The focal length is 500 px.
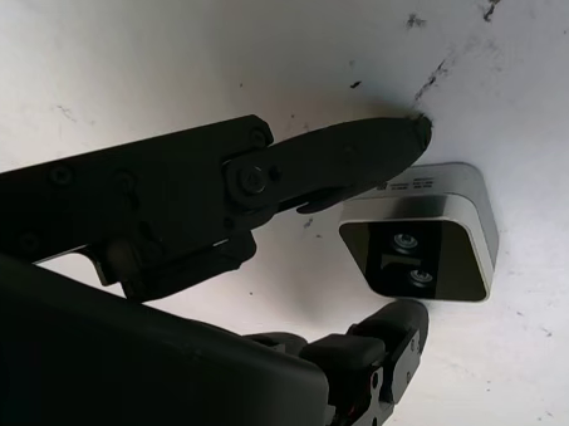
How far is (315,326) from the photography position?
0.896ft

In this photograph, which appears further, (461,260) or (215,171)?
(461,260)

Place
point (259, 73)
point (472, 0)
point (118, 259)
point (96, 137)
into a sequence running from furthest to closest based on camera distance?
point (96, 137) > point (259, 73) > point (472, 0) > point (118, 259)

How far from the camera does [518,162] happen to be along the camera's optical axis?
0.463 ft

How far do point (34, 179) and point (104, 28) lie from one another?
11.1cm

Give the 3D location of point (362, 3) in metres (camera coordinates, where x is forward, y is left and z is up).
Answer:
(0.126, -0.019, 0.052)

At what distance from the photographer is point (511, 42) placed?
0.386ft

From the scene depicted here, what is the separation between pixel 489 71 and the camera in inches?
4.92

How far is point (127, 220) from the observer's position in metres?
0.08

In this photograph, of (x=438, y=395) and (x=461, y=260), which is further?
(x=438, y=395)

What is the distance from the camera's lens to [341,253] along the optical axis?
212 mm

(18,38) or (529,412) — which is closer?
(18,38)

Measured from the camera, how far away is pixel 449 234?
5.51 inches

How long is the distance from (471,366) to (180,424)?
210 mm

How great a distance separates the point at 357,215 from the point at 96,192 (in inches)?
3.25

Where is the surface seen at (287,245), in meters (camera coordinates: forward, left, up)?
(0.224, -0.001, -0.015)

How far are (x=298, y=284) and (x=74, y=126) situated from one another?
0.413 ft

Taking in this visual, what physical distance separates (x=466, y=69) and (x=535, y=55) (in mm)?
16

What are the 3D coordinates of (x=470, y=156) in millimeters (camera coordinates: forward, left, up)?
(146, -55, 17)

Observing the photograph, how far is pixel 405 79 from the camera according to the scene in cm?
13.7

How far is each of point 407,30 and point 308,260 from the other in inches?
4.82

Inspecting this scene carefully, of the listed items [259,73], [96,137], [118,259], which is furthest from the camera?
[96,137]

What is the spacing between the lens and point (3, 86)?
219 mm
